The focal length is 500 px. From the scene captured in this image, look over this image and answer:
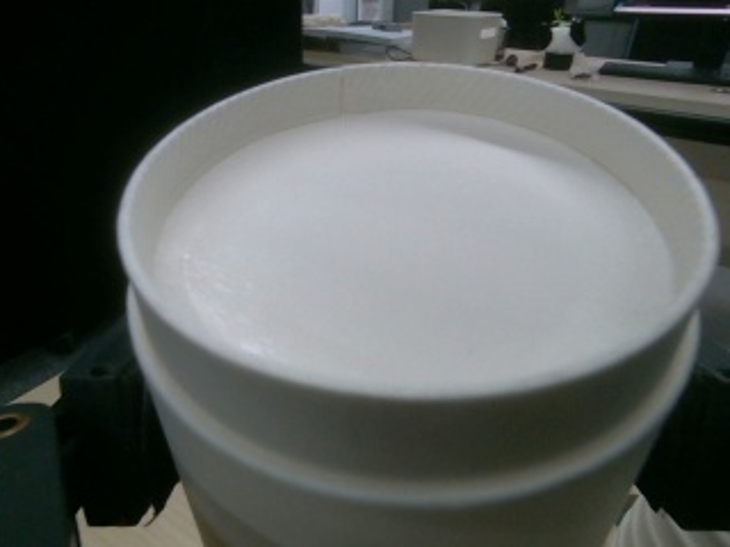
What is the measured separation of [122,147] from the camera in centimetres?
64.2

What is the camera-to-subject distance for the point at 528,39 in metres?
1.545

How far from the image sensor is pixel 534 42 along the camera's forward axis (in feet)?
5.061

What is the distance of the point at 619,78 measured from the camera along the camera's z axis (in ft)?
4.732

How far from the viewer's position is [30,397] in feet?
1.593

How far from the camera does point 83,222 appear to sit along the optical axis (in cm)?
63.4

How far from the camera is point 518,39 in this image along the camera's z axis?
1.549 meters
